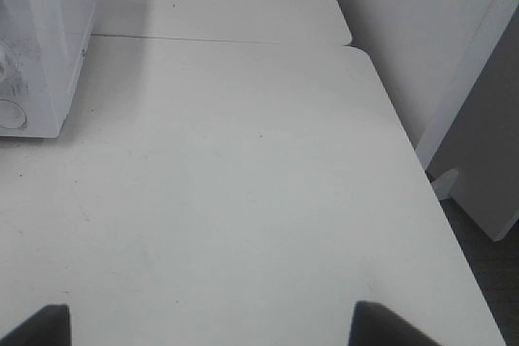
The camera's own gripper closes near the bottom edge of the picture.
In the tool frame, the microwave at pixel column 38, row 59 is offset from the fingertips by 15cm to the left, 4cm up and 37cm forward.
